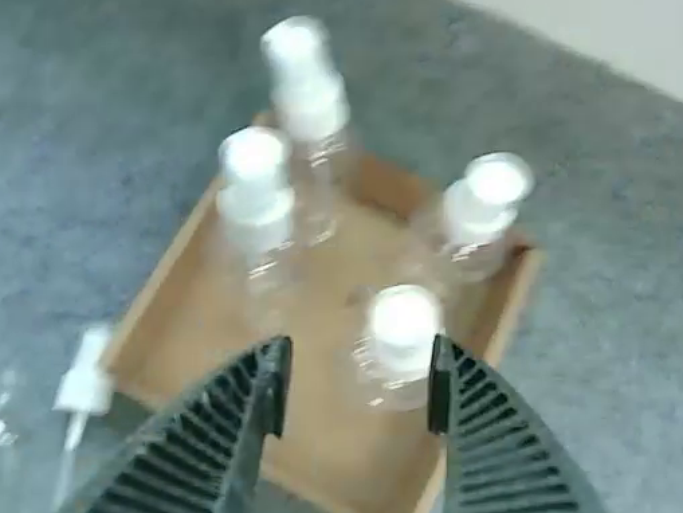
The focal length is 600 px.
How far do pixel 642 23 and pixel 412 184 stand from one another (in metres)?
0.16

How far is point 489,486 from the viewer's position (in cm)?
8.7

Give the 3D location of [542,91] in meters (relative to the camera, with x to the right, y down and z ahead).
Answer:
(0.121, -0.099, 0.362)

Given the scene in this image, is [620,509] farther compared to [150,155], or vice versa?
[150,155]

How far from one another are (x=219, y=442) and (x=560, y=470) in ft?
0.17

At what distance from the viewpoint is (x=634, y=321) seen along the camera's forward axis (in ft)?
1.07

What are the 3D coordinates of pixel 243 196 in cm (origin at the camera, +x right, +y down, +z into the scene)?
(-3.0, -1.9, 18.8)

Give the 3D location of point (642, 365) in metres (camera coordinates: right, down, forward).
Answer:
(0.158, 0.057, 0.319)

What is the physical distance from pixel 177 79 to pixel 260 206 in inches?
7.48

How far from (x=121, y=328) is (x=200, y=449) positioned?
0.18 meters

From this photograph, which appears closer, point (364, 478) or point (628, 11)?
point (364, 478)

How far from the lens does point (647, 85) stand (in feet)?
1.21

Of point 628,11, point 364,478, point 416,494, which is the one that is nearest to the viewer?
point 416,494

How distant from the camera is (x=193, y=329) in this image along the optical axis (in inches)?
12.05

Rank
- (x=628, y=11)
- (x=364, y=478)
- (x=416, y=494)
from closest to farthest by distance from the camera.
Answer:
(x=416, y=494) → (x=364, y=478) → (x=628, y=11)

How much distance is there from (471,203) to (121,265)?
19.5 centimetres

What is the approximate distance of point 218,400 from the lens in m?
0.11

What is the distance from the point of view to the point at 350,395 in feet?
0.99

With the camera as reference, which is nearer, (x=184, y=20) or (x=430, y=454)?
(x=430, y=454)

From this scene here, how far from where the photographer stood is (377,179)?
1.020 ft

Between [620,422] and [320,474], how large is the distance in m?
0.15

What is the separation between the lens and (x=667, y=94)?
36.8cm

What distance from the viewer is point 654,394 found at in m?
0.32
